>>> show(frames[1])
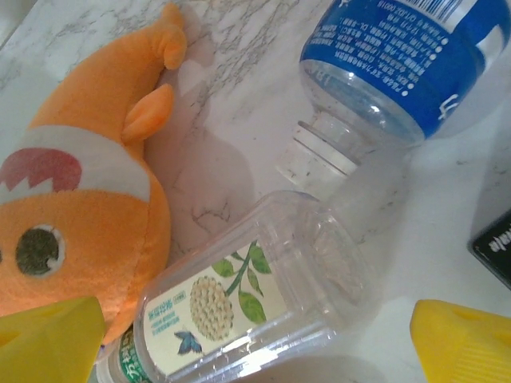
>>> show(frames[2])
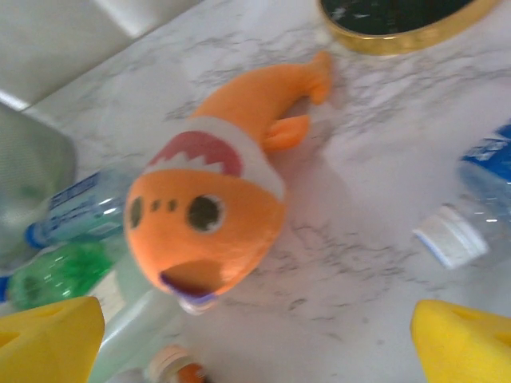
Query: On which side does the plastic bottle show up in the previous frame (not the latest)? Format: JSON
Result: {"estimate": "right"}
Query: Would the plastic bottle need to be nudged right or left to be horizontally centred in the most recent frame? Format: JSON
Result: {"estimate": "right"}
